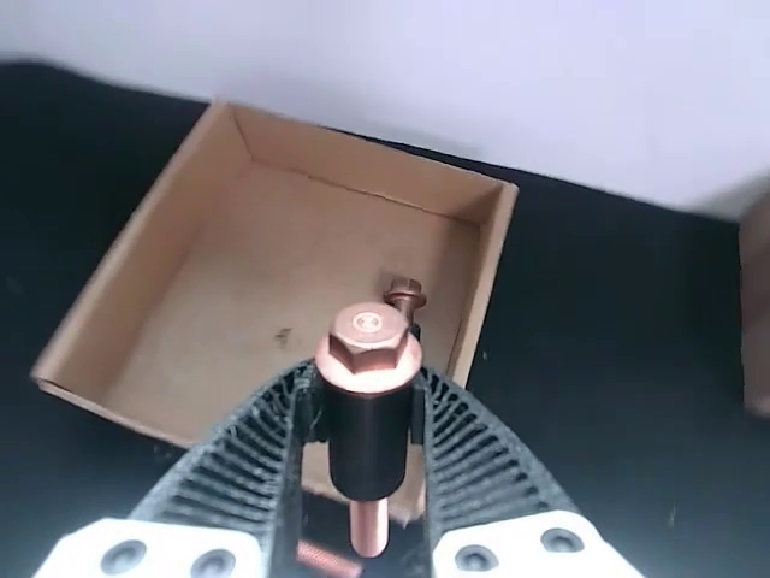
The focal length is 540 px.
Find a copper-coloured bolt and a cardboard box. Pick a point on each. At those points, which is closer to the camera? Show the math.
Copper-coloured bolt: at (404, 295), depth: about 24.9 cm
Cardboard box: at (277, 222), depth: about 28.1 cm
Comparison: 24.9 < 28.1
Closer to the camera: copper-coloured bolt
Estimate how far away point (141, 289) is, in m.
0.24
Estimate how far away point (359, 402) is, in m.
0.12
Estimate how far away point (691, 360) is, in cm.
26.2
